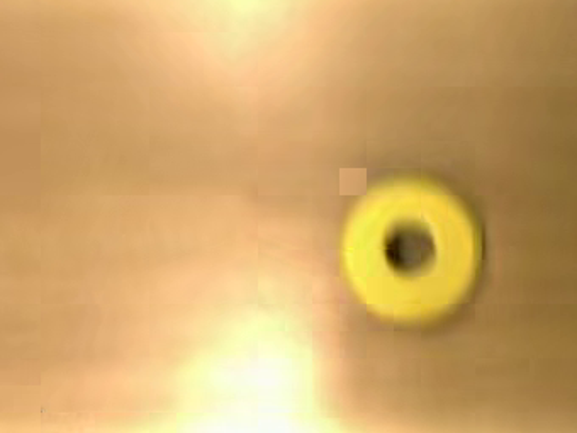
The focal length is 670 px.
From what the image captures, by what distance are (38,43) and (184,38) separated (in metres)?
0.06

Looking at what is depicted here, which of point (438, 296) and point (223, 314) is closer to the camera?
point (438, 296)

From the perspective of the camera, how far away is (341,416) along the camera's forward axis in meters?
0.24

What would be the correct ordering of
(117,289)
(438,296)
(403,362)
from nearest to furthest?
(438,296) → (403,362) → (117,289)

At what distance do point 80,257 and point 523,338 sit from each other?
0.17 m

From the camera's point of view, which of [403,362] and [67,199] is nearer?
[403,362]

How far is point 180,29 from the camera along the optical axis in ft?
0.84

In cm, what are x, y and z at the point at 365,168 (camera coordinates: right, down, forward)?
(2.8, -1.7, 24.2)

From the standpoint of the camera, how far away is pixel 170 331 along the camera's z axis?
25.0 cm

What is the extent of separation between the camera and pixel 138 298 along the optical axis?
0.25 meters

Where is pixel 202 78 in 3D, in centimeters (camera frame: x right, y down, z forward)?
(-3.1, -5.0, 25.4)

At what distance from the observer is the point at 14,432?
0.26m

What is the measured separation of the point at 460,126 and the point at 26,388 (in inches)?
7.42

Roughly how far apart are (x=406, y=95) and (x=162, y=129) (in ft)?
0.30

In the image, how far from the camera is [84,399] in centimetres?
25.4

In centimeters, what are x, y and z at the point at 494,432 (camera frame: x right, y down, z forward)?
(7.4, 7.8, 22.7)

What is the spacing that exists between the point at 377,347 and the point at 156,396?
8.4 cm

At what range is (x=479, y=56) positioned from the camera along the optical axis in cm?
23.7

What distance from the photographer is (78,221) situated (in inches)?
10.19

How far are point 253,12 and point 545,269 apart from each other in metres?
0.14

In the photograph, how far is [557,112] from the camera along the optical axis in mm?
231

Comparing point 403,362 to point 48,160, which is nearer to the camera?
point 403,362

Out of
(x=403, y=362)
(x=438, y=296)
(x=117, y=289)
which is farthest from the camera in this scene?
(x=117, y=289)
